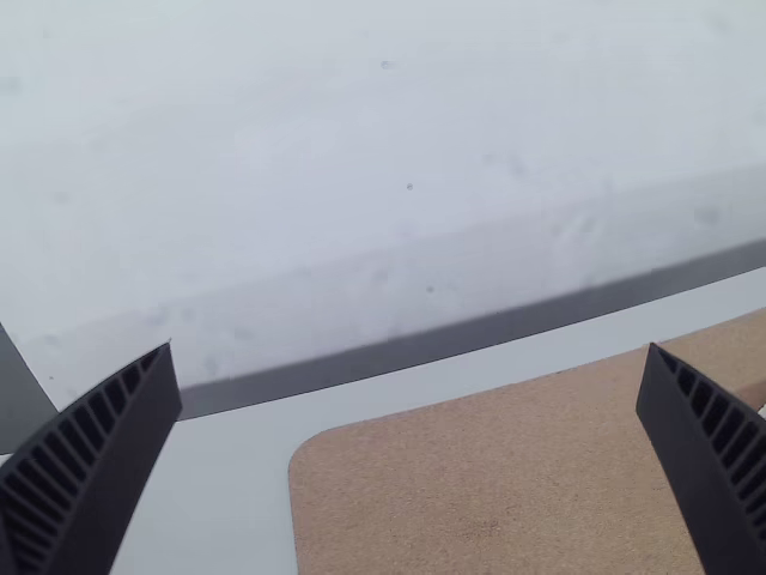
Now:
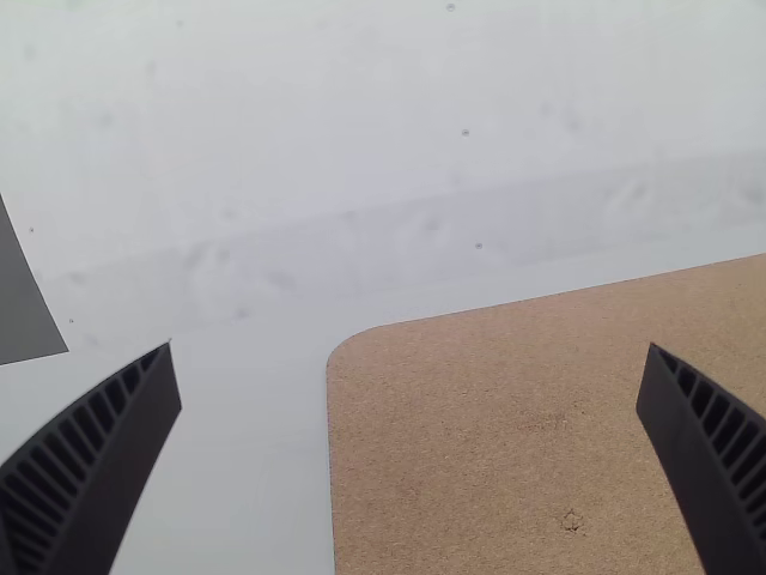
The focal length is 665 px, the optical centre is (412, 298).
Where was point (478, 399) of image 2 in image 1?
[421, 506]
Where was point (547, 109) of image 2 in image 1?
[492, 158]
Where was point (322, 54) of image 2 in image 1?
[265, 123]
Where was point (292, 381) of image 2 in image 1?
[259, 486]
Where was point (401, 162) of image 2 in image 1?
[350, 219]
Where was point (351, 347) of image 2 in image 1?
[308, 452]
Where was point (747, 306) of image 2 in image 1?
hidden
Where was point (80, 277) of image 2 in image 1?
[55, 339]
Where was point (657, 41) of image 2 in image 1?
[605, 80]
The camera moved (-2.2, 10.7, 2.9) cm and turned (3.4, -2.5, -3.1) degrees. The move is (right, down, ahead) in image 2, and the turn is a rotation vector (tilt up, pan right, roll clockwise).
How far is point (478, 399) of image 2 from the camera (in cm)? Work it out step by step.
Match in image 1: (421, 506)
Lens distortion: too large to triangulate
Estimated depth ≈ 39.1 cm
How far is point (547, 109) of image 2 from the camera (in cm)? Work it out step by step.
Match in image 1: (492, 158)
Lens distortion: too large to triangulate
Estimated depth ≈ 72.1 cm
